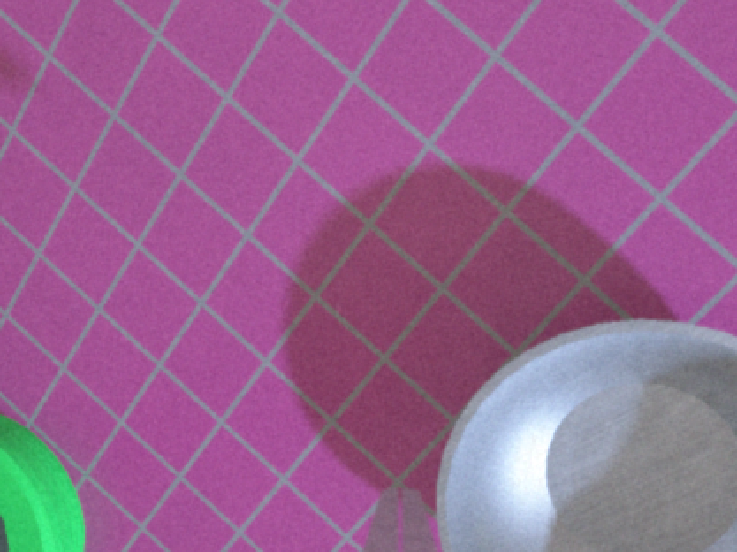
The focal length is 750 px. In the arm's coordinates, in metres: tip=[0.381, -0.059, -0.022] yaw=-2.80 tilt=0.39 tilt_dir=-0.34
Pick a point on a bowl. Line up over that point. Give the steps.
Bowl: pixel (660, 517)
Going straight down, the gripper lands at: (466, 409)
Offset right in the image ≈ 0.055 m
Offset up in the image ≈ -0.042 m
Image right, in the arm's axes = (cos(yaw), sin(yaw)) = (cos(-2.80), sin(-2.80)) = (-0.942, -0.335)
Image up, in the arm's axes = (-sin(yaw), cos(yaw)) = (0.335, -0.942)
Move = offset right × image right + offset up × image up = 0.055 × (-0.942, -0.335) + (-0.042) × (0.335, -0.942) = (-0.066, 0.021) m
Goal = tip + move = (0.381, -0.059) + (-0.066, 0.021) = (0.315, -0.038) m
Length of the move = √((-0.066)² + 0.021²) = 0.069 m
Lined up before the move (within 0.02 m)? 0.069 ≥ 0.02, so no
